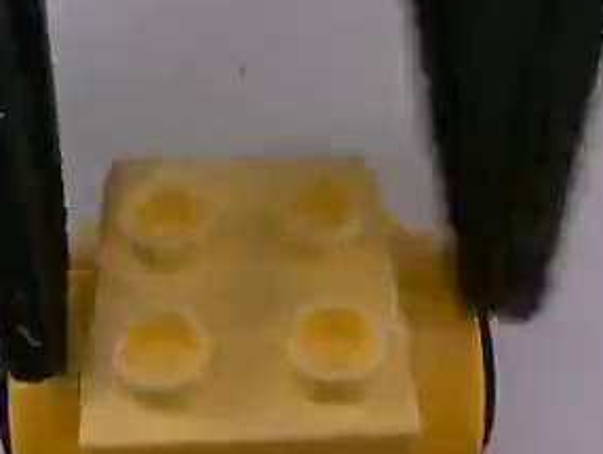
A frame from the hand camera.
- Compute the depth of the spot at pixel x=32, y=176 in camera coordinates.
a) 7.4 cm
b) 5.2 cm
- a
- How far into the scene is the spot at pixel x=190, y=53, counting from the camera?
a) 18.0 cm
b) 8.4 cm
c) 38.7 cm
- a
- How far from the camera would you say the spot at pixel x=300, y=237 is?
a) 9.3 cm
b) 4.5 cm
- a
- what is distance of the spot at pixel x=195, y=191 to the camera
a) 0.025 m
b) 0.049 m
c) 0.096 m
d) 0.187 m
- c
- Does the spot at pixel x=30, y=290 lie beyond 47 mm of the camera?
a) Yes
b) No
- a
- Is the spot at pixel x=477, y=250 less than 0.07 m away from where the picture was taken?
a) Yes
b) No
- b
